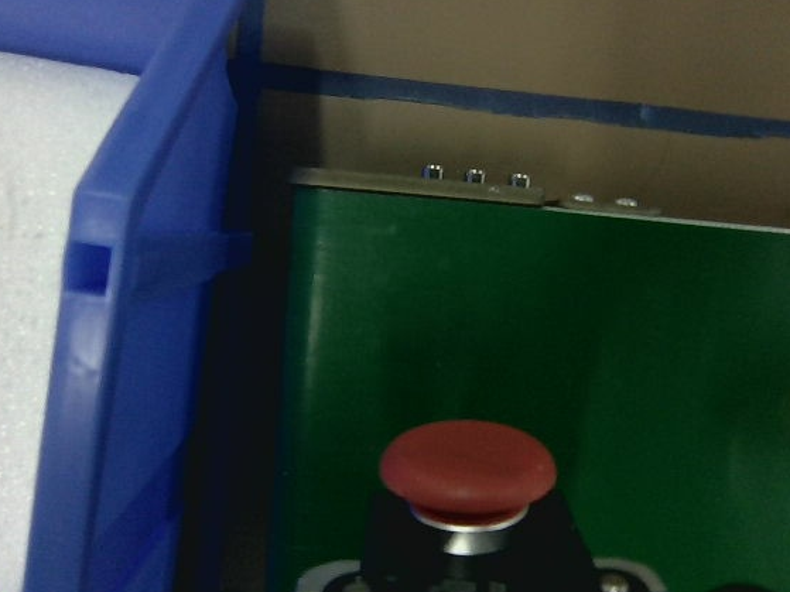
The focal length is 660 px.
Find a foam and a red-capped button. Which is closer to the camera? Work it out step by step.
Foam: pixel (34, 116), depth: about 23.5 cm
Red-capped button: pixel (468, 472), depth: about 13.4 cm
Comparison: 13.4 < 23.5
Closer: red-capped button
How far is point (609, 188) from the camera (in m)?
0.279
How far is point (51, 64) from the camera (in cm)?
23.4
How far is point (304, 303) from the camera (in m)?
0.207
